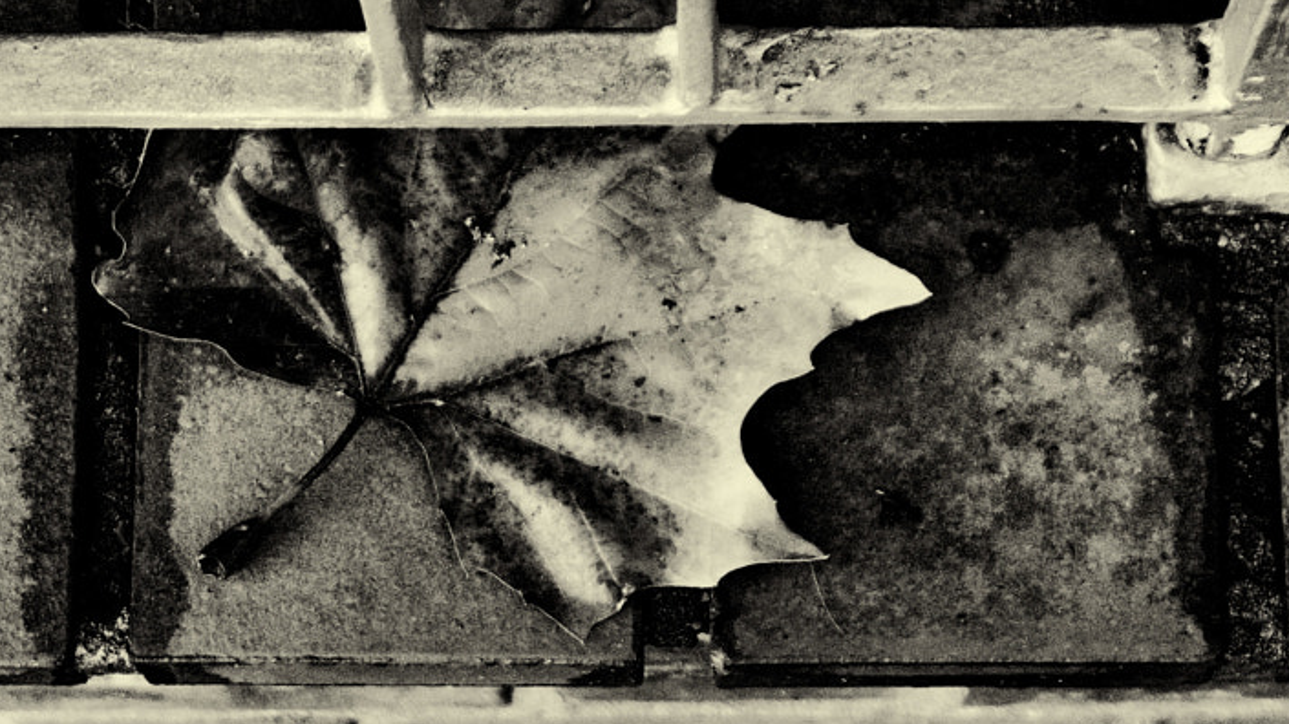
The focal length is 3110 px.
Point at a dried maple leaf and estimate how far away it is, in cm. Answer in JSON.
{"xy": [512, 331], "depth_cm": 52.9}
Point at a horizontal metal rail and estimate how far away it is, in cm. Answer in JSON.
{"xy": [644, 81], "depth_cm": 49.8}
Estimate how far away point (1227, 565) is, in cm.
53.5
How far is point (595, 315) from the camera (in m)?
0.526
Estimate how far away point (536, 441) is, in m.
0.530
